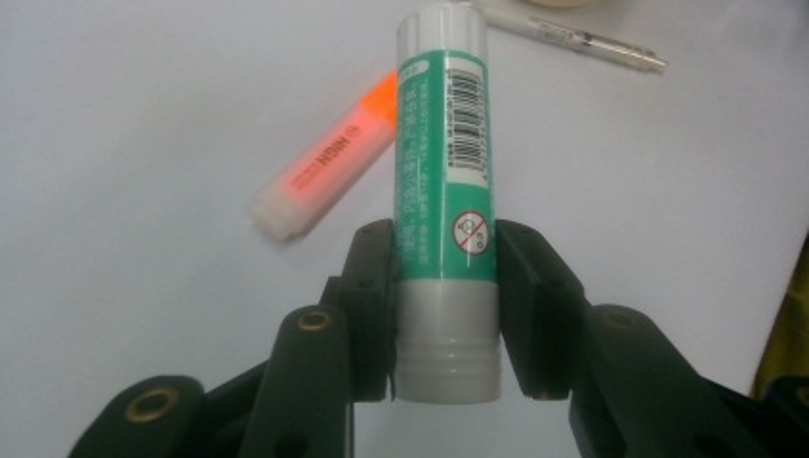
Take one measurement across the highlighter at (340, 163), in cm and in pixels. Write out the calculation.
Actual size: about 2.5 cm
Opposite edges: (319, 142), (356, 178)
Size in the image = sqrt((356 - 319)^2 + (178 - 142)^2) = 52 px
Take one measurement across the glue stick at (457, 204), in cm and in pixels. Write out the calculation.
Actual size: about 1.9 cm
Opposite edges: (397, 204), (491, 204)
Size in the image = 491 - 397 = 94 px
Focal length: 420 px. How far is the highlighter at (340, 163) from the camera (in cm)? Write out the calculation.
Distance = focal length * actual size / size in the image = 420 * 2.5 / 52 = 20.2 cm
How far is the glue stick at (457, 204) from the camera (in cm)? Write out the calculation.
Distance = focal length * actual size / size in the image = 420 * 1.9 / 94 = 8.5 cm
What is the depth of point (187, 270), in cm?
18.6
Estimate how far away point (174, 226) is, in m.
0.193
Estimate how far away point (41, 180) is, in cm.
19.4
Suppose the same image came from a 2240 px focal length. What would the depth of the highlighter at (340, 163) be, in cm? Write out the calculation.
Distance = focal length * actual size / size in the image = 2240 * 2.5 / 52 = 107.7 cm
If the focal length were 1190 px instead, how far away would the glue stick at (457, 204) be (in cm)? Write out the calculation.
Distance = focal length * actual size / size in the image = 1190 * 1.9 / 94 = 24.1 cm
